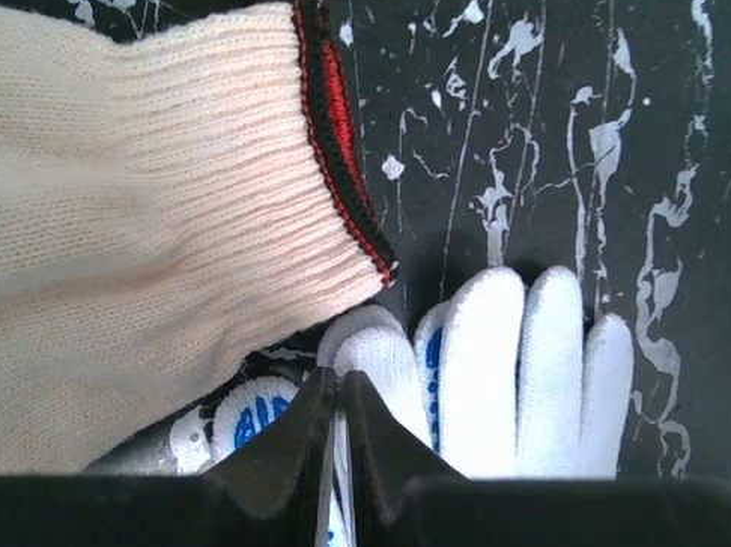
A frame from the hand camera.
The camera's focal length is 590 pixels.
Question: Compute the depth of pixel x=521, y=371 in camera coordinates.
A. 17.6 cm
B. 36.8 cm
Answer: A. 17.6 cm

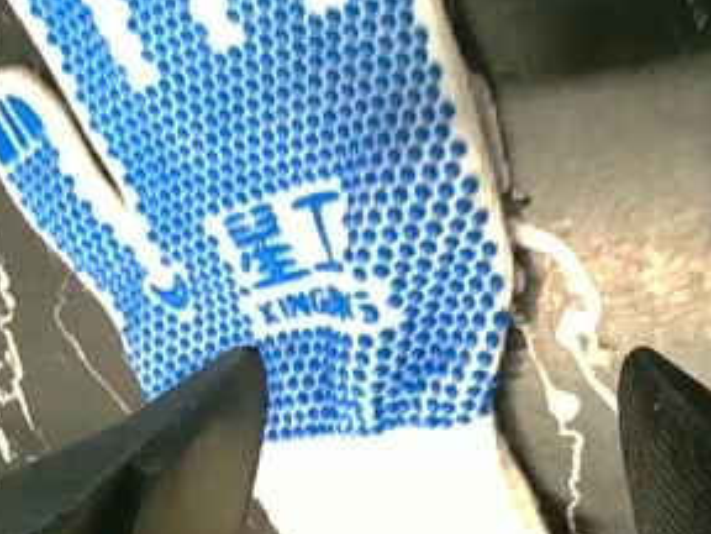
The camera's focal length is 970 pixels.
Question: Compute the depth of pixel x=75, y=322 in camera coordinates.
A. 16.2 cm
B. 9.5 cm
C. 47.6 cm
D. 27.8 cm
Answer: D. 27.8 cm

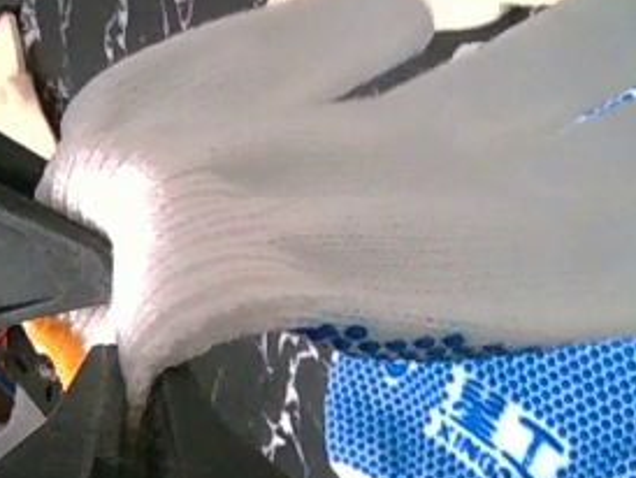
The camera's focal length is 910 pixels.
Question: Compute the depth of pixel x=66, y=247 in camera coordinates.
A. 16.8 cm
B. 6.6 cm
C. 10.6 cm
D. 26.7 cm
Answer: A. 16.8 cm

